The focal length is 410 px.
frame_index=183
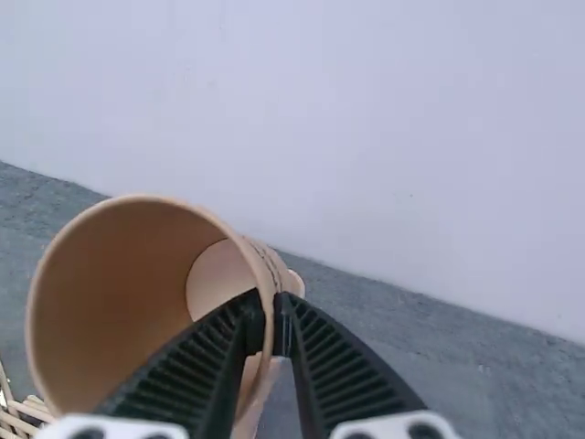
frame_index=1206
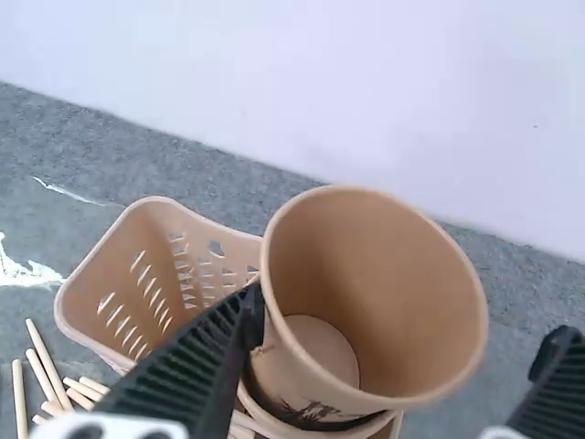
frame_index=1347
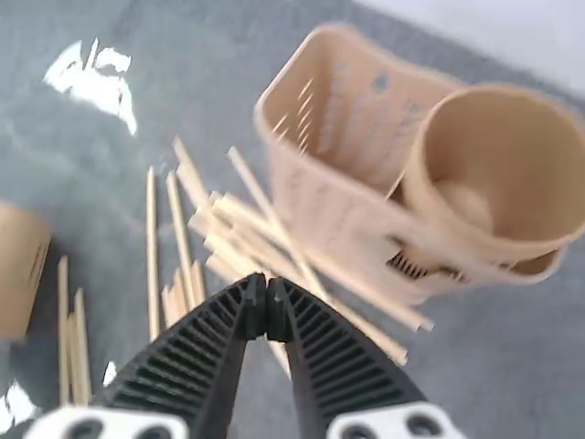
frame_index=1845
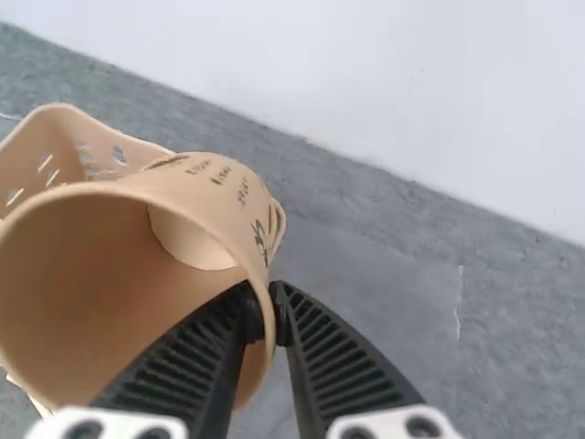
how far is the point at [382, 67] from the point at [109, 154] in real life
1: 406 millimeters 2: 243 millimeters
2
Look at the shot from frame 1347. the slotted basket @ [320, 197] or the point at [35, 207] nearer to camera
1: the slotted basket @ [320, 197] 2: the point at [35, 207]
1
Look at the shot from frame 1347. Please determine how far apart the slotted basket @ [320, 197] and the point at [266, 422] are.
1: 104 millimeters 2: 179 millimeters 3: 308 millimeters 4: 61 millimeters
2
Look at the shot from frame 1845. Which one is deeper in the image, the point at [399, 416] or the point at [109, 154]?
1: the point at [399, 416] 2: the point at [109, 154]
2
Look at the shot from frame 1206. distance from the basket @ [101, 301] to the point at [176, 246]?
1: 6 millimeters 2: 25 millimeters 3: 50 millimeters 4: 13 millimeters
3
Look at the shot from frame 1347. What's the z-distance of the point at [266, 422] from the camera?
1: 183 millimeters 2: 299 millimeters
2
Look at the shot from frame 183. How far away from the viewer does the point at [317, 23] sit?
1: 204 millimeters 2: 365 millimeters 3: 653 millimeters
2
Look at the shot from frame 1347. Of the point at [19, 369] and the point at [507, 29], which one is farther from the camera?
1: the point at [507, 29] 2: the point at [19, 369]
1
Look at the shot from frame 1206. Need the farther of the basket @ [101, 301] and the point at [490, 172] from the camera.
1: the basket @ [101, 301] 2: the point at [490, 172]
2
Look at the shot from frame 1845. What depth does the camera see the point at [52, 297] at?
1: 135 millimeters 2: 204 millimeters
1
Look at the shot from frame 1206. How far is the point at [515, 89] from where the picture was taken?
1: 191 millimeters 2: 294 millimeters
2
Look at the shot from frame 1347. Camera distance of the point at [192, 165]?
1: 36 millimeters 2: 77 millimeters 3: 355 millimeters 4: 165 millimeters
3
